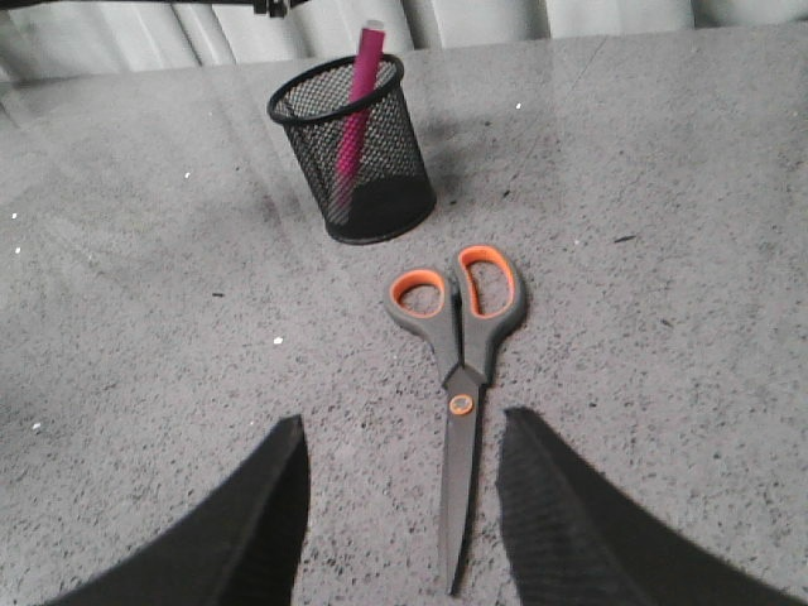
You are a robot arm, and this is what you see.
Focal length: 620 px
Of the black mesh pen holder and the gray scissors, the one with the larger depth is the black mesh pen holder.
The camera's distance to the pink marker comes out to 36.6cm.
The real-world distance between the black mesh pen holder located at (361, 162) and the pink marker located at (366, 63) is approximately 5.8cm.
